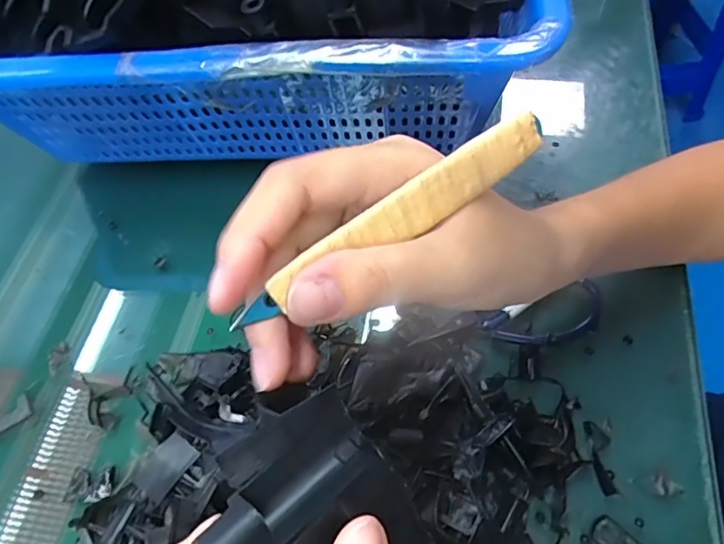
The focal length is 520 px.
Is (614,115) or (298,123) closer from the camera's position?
(298,123)

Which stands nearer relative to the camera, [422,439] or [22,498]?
[422,439]

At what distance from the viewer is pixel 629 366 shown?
0.984ft

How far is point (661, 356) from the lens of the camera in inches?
11.85

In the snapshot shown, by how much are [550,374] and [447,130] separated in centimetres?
16.7

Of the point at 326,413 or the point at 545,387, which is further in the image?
the point at 545,387

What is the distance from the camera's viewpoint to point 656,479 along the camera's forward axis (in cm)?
26.5

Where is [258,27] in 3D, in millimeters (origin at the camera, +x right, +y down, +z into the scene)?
(-55, -130, 280)

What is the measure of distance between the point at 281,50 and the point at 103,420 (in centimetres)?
22.9

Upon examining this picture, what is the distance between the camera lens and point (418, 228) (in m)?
0.162

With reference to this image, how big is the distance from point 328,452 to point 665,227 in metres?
0.193

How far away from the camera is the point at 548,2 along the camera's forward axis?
0.963 feet

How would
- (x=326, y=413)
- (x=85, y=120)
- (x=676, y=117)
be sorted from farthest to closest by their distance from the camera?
(x=676, y=117), (x=85, y=120), (x=326, y=413)

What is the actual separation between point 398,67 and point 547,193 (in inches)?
6.22

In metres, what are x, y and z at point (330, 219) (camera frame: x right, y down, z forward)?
(-0.010, -0.017, 0.166)

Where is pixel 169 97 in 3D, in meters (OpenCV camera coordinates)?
(-0.116, -0.105, 0.319)

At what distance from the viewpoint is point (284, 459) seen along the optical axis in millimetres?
138

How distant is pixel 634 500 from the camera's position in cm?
26.1

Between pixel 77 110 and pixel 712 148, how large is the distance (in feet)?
1.253

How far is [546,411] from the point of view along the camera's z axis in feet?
0.939

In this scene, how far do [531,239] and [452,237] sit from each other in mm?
35

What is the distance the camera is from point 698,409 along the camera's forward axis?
0.283 metres

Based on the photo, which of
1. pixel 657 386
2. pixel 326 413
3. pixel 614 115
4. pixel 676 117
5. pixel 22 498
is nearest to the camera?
pixel 326 413
